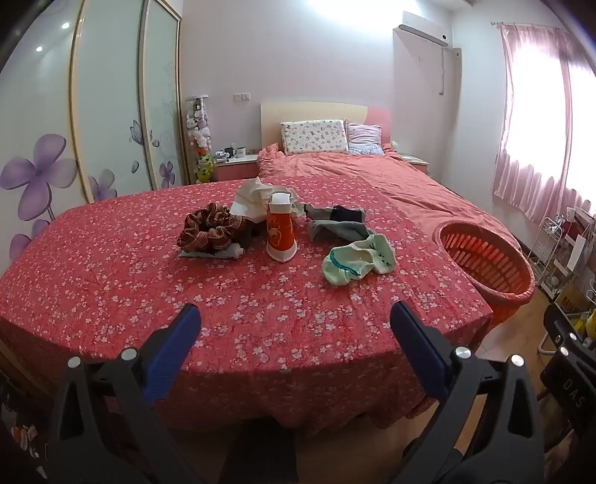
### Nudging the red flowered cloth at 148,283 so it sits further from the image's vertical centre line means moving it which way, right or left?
left

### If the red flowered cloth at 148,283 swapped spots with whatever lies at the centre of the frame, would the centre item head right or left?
left

